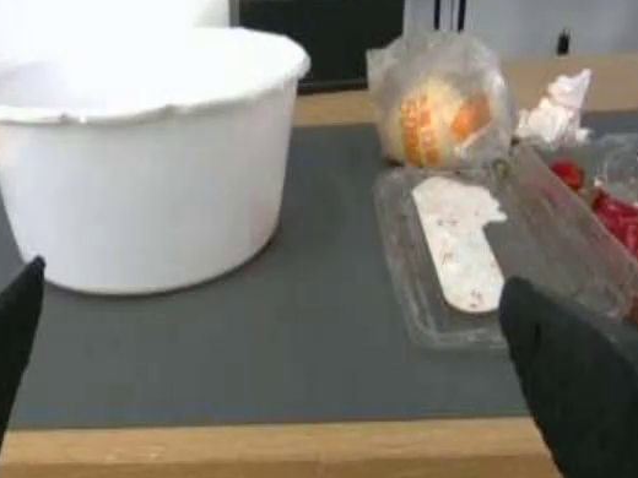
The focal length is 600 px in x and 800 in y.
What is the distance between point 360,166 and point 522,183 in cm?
13.5

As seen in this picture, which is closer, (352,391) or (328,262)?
(352,391)

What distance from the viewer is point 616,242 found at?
33.8 centimetres

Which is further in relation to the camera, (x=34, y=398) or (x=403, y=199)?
(x=403, y=199)

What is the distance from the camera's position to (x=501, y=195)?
0.446 metres

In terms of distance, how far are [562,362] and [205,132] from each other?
0.779ft

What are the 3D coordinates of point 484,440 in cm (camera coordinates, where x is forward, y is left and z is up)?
(26.7, -7.0, -6.6)

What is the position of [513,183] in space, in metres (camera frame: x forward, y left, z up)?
(0.457, -0.136, 0.029)

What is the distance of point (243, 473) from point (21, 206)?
184 mm

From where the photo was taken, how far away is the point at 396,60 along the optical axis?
1.640 ft

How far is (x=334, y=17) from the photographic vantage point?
71.3 cm

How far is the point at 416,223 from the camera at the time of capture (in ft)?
1.380

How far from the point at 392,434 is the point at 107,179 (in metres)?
0.175

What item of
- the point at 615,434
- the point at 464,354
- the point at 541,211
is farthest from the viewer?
the point at 541,211

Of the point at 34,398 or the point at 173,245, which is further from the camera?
the point at 173,245

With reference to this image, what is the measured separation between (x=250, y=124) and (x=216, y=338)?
3.66 inches

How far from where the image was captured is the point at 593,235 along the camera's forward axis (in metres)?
0.357

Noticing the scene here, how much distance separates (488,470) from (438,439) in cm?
2.2

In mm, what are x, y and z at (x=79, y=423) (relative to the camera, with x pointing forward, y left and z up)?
(264, 112, -65)

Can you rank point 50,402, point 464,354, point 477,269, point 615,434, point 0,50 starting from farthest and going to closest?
1. point 0,50
2. point 477,269
3. point 464,354
4. point 50,402
5. point 615,434

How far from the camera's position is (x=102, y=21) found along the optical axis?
821 millimetres

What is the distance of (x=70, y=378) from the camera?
28.7cm

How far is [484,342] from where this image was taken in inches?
12.46
